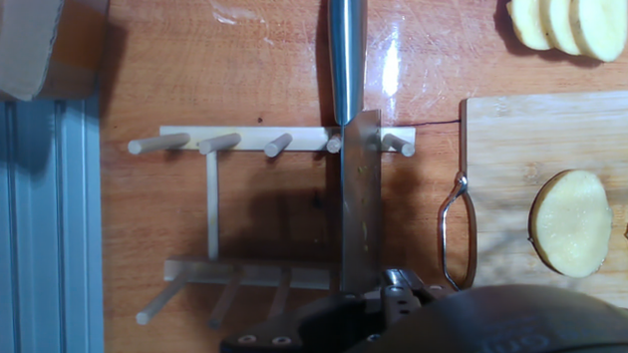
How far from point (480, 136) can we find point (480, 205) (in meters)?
0.057

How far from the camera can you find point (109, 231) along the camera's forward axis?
408 mm

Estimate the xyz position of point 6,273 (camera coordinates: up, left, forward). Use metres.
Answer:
(-0.088, 0.278, 0.412)

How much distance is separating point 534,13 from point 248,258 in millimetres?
306

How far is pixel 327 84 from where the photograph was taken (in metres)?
0.382

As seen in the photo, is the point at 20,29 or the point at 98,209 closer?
the point at 20,29

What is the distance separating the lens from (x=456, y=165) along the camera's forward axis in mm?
385

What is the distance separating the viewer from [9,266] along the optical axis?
412 millimetres

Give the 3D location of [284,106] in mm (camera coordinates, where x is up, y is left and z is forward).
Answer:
(60, 25, 386)

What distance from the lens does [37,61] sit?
26.1 centimetres

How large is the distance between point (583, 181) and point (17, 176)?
18.74 inches

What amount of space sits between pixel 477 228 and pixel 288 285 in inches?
6.43

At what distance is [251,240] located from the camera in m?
0.402

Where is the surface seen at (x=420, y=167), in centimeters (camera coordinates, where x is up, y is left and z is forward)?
(0.8, -9.1, 38.7)

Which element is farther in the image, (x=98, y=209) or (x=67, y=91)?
(x=98, y=209)

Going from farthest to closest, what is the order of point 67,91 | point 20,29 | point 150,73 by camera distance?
1. point 150,73
2. point 67,91
3. point 20,29

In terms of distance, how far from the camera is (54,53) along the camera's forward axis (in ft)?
1.051

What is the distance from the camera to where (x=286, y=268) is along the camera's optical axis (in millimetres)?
386

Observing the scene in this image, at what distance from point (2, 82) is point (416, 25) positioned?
295mm

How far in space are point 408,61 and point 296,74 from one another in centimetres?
9.4

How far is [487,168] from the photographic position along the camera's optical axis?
367mm

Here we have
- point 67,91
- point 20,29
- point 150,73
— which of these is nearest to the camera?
point 20,29
